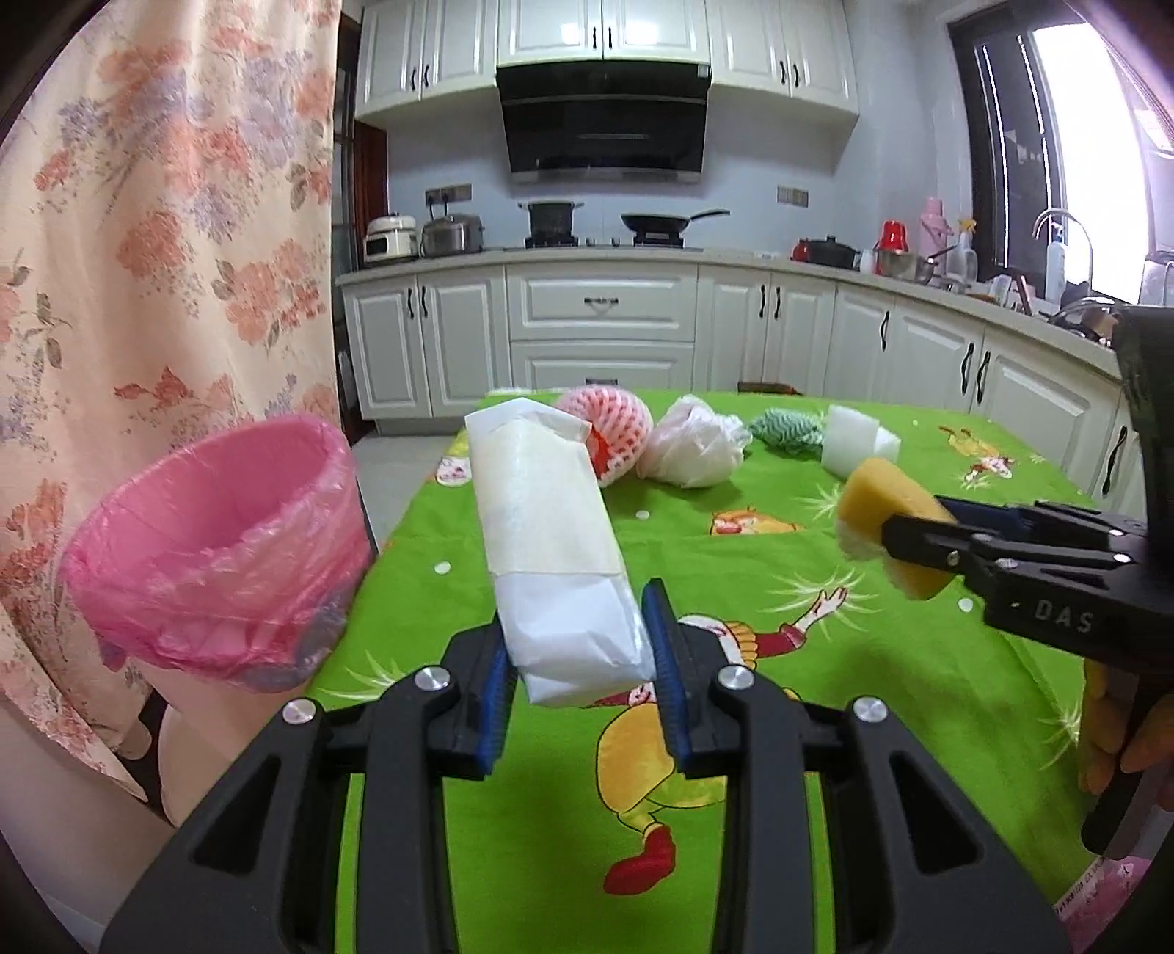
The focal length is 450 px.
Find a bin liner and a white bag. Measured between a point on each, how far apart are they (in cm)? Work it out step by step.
Bin liner: pixel (226, 561), depth: about 15.2 cm
White bag: pixel (695, 445), depth: about 32.8 cm
Offset in the image plane: about 24.9 cm
Depth offset = 32.8 - 15.2 = 17.6 cm
Distance = sqrt(offset in the image plane^2 + depth offset^2) = sqrt(24.9^2 + 17.6^2) = 30.5 cm
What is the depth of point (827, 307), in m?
1.549
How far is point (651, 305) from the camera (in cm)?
163.3
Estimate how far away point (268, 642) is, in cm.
17.5
